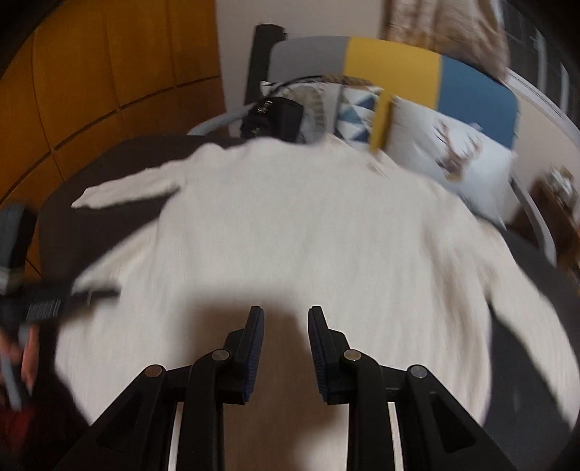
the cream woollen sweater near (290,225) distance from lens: 24.7 centimetres
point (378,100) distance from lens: 64.1 centimetres
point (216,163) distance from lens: 34.2 centimetres
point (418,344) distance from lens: 15.2 centimetres
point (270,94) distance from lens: 74.6 centimetres
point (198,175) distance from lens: 31.5 centimetres
